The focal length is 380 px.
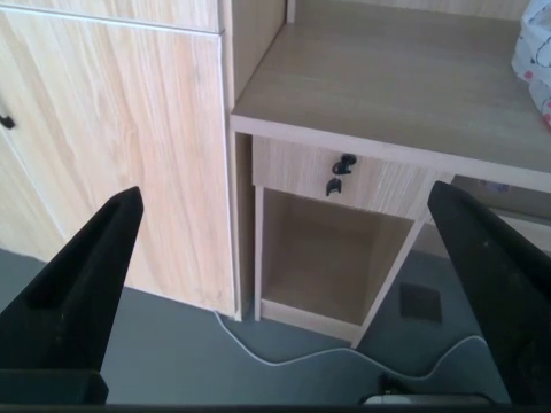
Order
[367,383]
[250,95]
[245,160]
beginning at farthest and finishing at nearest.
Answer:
1. [367,383]
2. [245,160]
3. [250,95]

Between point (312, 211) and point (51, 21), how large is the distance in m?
0.838

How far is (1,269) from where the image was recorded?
115.2 cm

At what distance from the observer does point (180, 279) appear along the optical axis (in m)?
0.940

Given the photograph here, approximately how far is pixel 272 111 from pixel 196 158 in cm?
15.5

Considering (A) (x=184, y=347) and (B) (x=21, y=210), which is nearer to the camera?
(B) (x=21, y=210)

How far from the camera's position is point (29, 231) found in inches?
38.11

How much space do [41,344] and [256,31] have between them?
58.4cm

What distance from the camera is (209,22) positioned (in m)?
0.450

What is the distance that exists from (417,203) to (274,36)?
39.1cm

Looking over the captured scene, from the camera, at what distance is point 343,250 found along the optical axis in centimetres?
110.9

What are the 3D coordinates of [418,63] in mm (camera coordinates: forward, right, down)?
(658, 240, -241)

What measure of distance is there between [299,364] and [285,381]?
6.0 cm

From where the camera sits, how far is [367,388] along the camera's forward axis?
100.0 cm

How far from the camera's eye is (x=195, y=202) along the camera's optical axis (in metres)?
0.700

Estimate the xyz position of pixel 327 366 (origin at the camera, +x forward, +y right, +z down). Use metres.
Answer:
(1.029, 0.140, 0.439)

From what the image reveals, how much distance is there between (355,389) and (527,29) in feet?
2.848

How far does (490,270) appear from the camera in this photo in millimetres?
102

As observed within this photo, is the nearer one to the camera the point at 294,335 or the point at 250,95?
the point at 250,95

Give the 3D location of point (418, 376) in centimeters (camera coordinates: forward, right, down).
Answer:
(102.9, 38.2, 46.0)

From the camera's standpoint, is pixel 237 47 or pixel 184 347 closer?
pixel 237 47

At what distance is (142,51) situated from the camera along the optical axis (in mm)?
496

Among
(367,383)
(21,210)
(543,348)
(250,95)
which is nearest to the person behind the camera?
(543,348)
